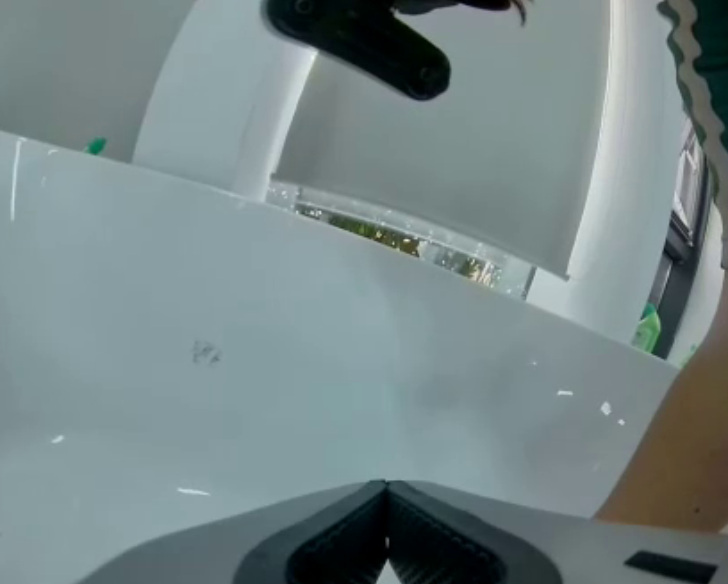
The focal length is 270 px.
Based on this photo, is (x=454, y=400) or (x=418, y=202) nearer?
(x=454, y=400)

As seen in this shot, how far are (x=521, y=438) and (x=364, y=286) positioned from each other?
0.29 meters

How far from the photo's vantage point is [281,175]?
577 mm

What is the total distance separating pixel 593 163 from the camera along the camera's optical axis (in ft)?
1.98

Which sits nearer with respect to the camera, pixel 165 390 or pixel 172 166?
pixel 165 390

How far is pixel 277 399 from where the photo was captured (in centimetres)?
31.9

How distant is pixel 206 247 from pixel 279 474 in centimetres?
32.0

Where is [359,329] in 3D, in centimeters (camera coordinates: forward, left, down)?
(32.6, 0.6, 4.5)

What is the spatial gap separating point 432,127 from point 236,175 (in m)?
0.43

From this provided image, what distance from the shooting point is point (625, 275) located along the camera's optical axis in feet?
1.62

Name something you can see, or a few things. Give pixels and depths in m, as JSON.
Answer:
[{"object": "white bathtub", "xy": [254, 361], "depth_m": 0.324}]

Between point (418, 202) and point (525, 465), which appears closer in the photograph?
point (525, 465)

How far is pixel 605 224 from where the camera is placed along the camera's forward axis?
55.8 centimetres

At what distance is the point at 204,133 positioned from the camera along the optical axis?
400 millimetres

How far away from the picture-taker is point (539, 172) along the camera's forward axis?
0.60m

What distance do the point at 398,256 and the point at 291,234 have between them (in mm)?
134

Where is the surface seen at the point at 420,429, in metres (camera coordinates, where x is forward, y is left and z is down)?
(0.309, -0.072, 0.175)

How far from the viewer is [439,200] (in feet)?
1.94
